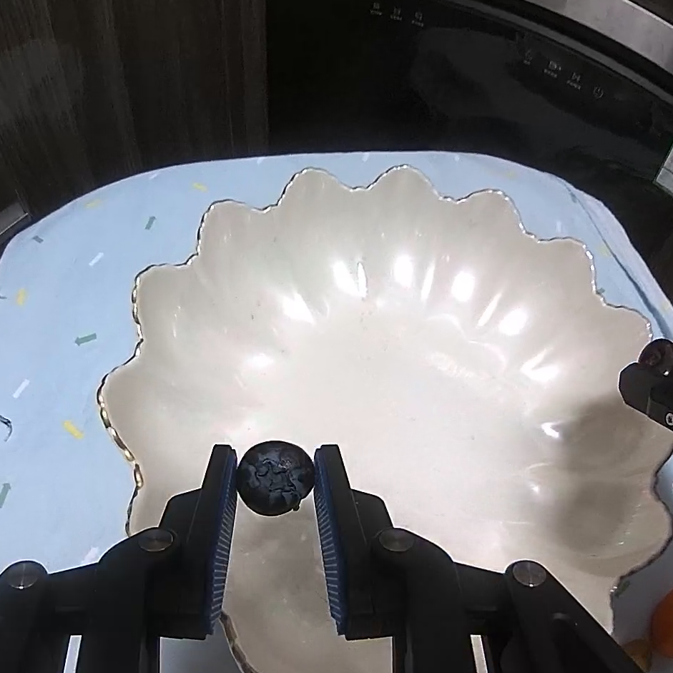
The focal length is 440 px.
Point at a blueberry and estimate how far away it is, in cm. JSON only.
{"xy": [273, 474], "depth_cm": 11.2}
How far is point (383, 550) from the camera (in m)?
0.071
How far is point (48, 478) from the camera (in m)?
0.211
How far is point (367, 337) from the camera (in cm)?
25.6
